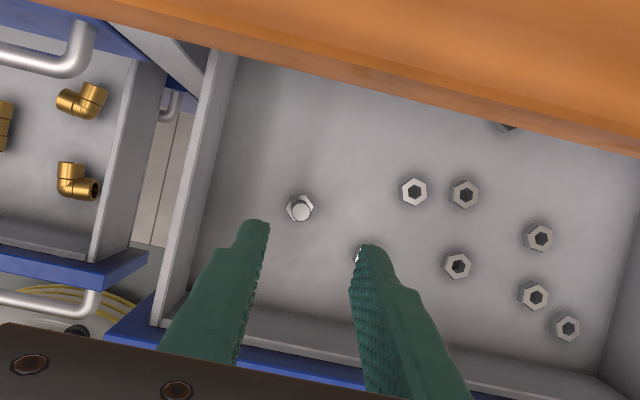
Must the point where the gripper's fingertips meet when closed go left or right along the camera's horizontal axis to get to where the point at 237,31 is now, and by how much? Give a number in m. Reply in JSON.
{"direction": "left", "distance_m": 0.030}

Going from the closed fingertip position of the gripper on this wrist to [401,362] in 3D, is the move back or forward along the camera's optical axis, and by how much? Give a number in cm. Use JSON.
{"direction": "back", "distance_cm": 8.0}

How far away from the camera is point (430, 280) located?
1.348 ft

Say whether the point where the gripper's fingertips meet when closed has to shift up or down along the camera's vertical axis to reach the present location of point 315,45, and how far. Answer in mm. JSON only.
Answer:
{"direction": "up", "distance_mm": 89}

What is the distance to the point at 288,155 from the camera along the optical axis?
1.294 ft

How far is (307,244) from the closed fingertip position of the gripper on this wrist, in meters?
0.217

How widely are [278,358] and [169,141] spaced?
767 mm

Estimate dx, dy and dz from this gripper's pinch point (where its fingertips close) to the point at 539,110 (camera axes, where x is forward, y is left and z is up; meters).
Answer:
(0.007, -0.101, 0.064)

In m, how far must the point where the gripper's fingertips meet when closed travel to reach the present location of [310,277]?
0.223

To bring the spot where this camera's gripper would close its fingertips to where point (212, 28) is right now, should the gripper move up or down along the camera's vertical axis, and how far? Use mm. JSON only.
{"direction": "up", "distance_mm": 97}

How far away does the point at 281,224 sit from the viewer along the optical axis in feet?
1.304

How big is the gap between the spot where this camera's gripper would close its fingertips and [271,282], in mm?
226

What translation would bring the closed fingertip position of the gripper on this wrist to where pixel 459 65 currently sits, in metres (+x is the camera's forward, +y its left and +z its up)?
(0.000, -0.063, 0.082)

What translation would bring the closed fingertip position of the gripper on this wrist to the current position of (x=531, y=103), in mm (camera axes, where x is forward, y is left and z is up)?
(5, -96, 67)

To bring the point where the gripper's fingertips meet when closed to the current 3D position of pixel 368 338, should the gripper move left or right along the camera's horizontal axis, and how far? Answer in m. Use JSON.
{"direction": "right", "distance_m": 0.020}

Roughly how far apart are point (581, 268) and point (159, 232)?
0.836 metres

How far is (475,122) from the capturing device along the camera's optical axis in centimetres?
40.5

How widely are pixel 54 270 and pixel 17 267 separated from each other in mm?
33

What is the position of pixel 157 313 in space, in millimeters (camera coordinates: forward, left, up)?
(316, 119, -83)

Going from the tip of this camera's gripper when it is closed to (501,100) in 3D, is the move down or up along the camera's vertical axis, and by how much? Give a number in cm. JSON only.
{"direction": "up", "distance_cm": 6.8}
